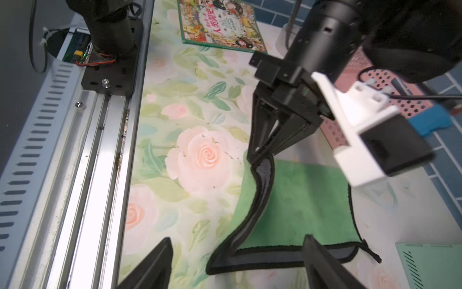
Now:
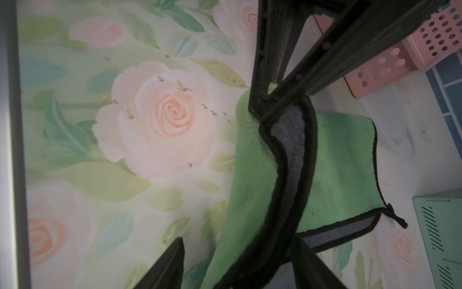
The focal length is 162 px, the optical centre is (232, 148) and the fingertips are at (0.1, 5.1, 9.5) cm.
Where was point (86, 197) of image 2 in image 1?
[156, 196]
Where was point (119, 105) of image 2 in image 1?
[179, 149]
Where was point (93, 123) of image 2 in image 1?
[165, 157]
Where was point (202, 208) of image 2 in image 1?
[218, 216]
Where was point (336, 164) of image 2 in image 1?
[316, 201]
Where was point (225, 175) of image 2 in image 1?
[234, 197]
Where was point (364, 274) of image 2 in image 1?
out of view
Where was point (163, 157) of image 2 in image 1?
[199, 180]
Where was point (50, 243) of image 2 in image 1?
[135, 218]
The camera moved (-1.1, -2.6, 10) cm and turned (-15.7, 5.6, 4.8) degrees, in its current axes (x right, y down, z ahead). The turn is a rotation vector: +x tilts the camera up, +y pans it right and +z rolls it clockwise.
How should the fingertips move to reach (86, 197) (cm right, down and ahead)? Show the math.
Match in image 1: (156, 196)
Lens distortion: small
With the camera's turn undone = (156, 196) rotated by (15.7, -5.6, -4.8) degrees = (142, 158)
Shift in x = 142 − 86 = 56 px
Pixels from centre = 142 − 232 = -90 px
Depth = (focal length × move right − pixels from centre × move ahead) ÷ shift = (162 × (-1.1) − (-90) × 10) ÷ 56 = (-178.2 − (-900)) ÷ 56 = 721.8 ÷ 56 = 12.9 cm
Right of the camera ≈ -11.7 cm
Down from the camera ≈ 3.6 cm
Offset = (right, down, depth) − fingertips = (-11.7, 3.6, 12.9) − (0.1, 5.1, 9.5) = (-11.8, -1.5, 3.4) cm
Is that point where the fingertips would close? no
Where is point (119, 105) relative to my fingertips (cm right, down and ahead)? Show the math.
Match in image 1: (179, 149)
Lens distortion: small
With the camera's turn undone = (179, 149) rotated by (15.7, -5.6, -4.8) degrees = (157, 108)
Shift in x = 157 − 119 = 38 px
Pixels from centre = 157 − 232 = -75 px
Depth = (focal length × move right − pixels from centre × move ahead) ÷ shift = (162 × (-1.1) − (-75) × 10) ÷ 38 = (-178.2 − (-750)) ÷ 38 = 571.8 ÷ 38 = 15.0 cm
Right of the camera ≈ -10.4 cm
Down from the camera ≈ -3.7 cm
Offset = (right, down, depth) − fingertips = (-10.4, -3.7, 15.0) − (0.1, 5.1, 9.5) = (-10.5, -8.8, 5.5) cm
Is that point where the fingertips would close? no
